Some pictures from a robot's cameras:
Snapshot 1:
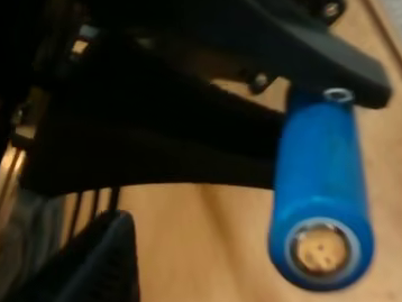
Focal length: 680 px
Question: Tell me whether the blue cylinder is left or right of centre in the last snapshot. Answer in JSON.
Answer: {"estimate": "right"}

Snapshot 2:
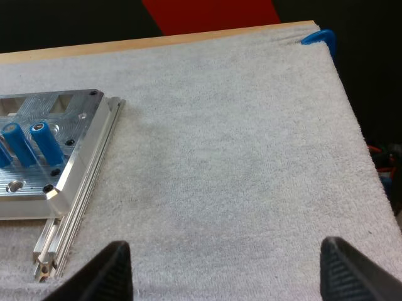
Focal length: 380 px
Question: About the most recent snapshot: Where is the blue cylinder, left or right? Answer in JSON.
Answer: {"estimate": "left"}

